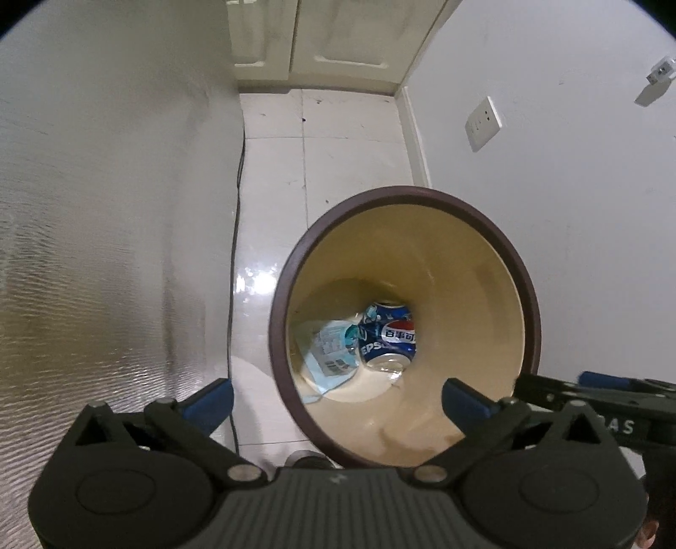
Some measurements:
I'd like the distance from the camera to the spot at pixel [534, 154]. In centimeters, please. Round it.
41
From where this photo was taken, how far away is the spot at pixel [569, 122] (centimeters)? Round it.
31
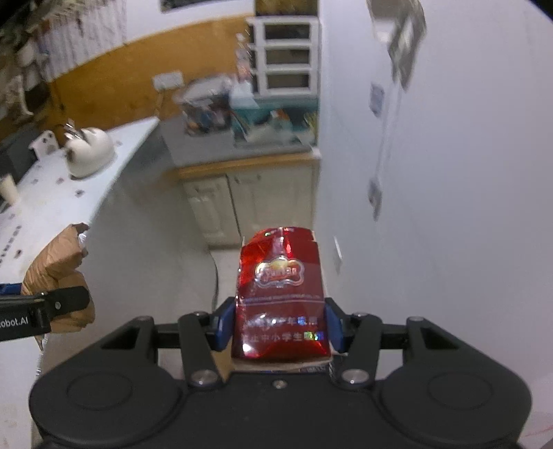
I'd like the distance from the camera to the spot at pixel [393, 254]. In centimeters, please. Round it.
43
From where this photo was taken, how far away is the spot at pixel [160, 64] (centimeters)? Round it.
105
